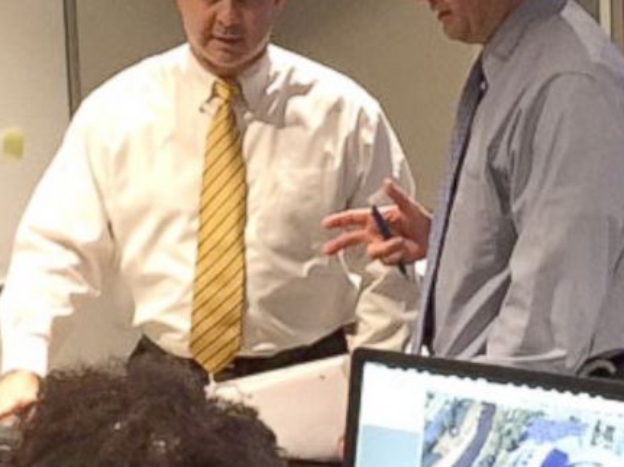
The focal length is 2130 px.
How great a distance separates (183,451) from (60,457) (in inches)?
4.3

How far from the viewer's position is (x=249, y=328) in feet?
12.0

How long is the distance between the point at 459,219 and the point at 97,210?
0.80 m

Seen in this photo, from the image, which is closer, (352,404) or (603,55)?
(352,404)

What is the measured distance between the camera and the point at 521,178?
2.97m

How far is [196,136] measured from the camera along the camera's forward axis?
144 inches

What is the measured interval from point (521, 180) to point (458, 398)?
0.59m

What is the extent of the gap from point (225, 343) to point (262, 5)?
58cm

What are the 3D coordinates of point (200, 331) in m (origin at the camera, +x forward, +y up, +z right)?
(3.63, -0.17, -0.19)

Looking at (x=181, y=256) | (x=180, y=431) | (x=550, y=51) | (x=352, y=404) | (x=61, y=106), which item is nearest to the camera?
(x=180, y=431)

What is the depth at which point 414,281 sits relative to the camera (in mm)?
3636

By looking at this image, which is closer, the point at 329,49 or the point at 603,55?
the point at 603,55

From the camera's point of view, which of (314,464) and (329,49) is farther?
(329,49)

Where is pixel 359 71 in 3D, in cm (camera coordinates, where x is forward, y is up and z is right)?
(597, 45, 13)

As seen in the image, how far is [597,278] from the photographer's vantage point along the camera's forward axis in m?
2.89

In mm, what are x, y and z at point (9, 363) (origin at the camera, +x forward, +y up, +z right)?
(3390, -207, -480)

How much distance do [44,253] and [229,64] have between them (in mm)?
452

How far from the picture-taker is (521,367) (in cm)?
257

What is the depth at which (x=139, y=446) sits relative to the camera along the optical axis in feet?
6.30

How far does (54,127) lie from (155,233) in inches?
66.8

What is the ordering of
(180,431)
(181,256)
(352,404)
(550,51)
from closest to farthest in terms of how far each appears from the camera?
(180,431), (352,404), (550,51), (181,256)

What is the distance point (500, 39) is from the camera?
309 cm

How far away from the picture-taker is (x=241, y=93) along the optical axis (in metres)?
3.67
